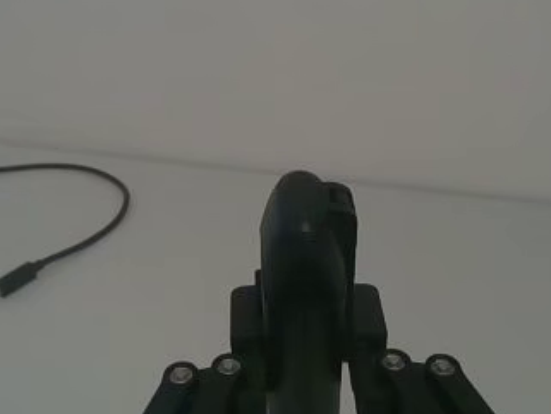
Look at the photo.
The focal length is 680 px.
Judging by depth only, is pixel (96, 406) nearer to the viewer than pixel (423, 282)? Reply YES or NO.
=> YES.
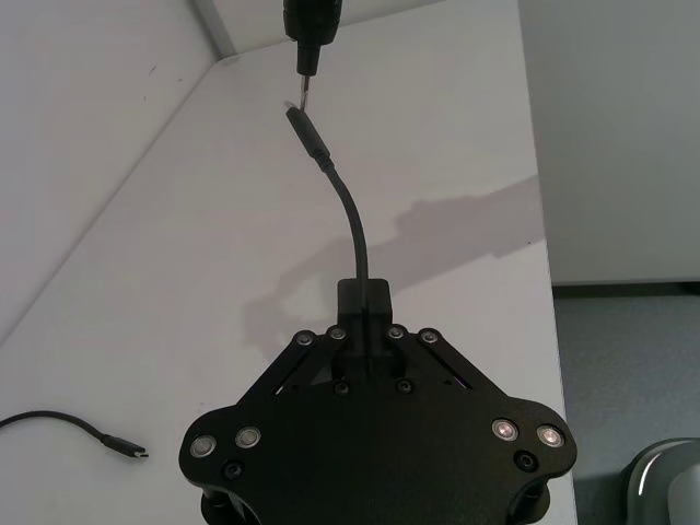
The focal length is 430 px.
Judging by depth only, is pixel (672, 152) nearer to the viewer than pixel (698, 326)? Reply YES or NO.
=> YES.
